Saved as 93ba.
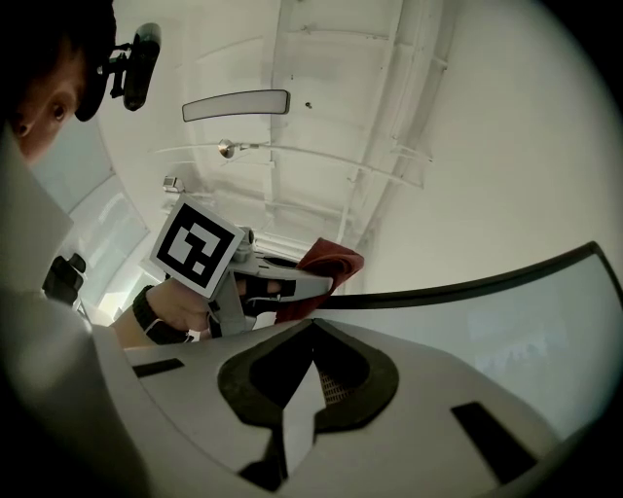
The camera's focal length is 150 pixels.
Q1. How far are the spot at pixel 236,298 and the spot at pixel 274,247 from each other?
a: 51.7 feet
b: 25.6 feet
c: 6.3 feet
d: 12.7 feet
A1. c

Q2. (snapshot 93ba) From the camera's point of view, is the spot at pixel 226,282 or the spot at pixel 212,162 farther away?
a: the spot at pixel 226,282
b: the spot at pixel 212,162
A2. b

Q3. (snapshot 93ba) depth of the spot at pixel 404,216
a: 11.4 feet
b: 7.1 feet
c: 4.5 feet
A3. c

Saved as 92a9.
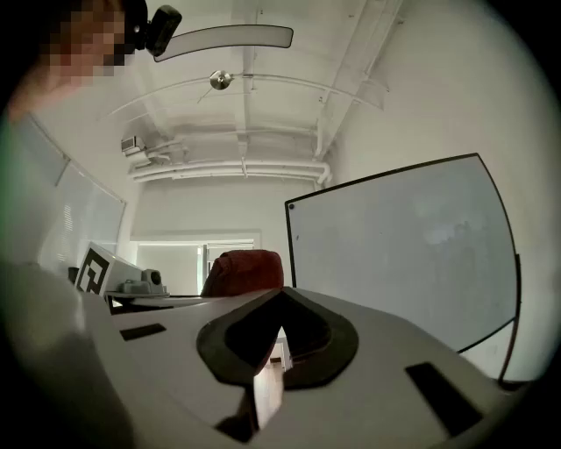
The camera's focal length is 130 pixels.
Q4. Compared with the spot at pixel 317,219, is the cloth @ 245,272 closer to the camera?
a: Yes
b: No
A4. a

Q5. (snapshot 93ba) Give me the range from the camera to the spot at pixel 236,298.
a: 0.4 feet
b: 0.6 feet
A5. a

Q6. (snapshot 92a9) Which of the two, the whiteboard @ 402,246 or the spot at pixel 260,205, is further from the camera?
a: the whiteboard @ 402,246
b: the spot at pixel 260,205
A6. b

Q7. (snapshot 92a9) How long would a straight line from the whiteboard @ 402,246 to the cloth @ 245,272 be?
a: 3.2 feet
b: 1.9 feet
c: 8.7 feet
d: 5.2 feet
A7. b

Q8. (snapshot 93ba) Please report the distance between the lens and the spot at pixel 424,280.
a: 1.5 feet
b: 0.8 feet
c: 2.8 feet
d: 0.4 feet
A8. c

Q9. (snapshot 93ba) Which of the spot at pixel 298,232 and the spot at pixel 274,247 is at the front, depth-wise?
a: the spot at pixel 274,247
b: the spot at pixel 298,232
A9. a

